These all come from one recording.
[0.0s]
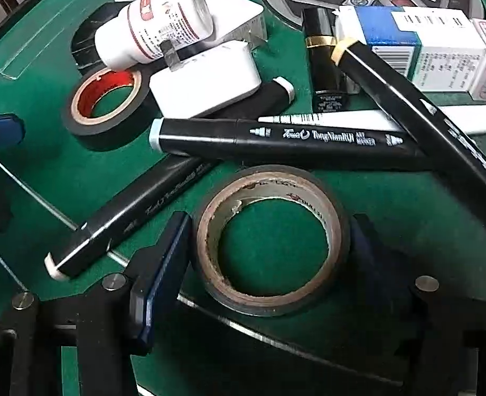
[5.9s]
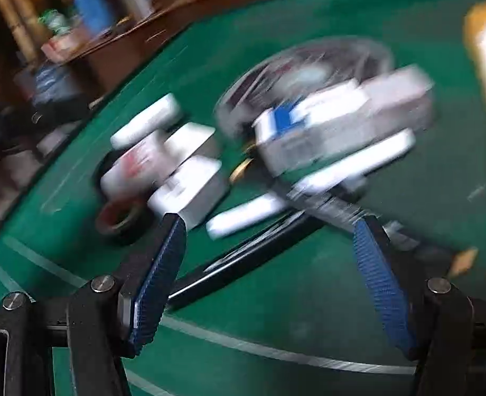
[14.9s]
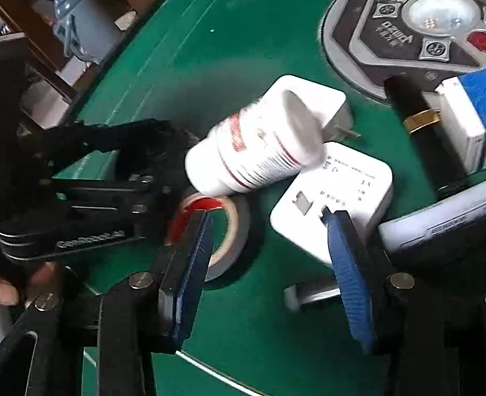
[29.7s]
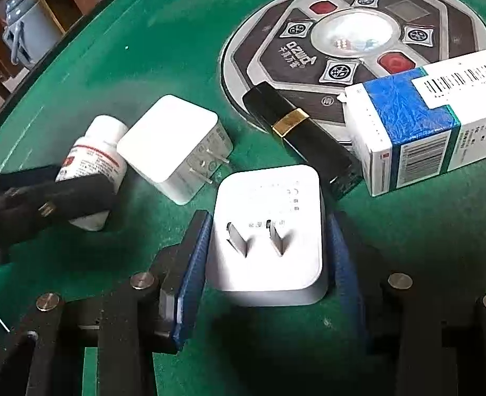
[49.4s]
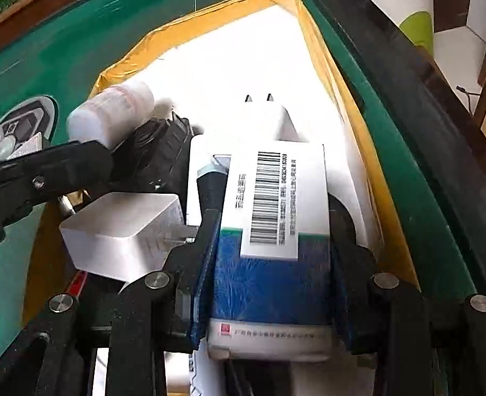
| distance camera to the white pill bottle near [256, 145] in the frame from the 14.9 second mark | 13.9 cm |
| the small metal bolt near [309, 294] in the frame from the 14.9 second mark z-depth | 13.3 cm |
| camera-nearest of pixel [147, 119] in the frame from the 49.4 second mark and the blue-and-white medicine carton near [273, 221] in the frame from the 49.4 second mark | the blue-and-white medicine carton near [273, 221] in the frame from the 49.4 second mark |
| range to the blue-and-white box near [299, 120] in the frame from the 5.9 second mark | 22.1 cm |
